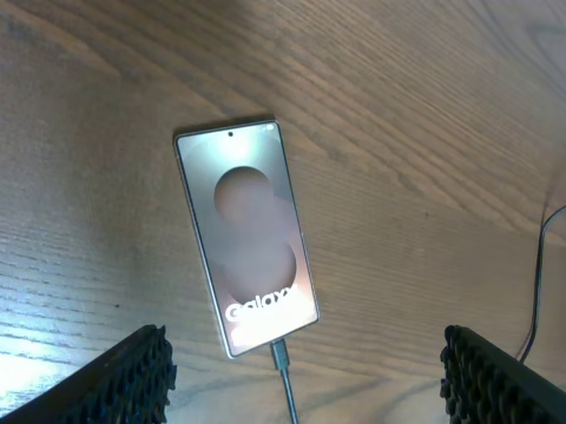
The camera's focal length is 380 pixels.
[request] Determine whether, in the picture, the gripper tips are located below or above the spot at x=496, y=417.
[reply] Above.
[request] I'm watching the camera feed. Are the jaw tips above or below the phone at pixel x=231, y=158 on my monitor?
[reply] Below.
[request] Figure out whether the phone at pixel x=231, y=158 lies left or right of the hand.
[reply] Left.
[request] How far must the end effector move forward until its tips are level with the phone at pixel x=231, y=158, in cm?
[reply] Around 18.7 cm.
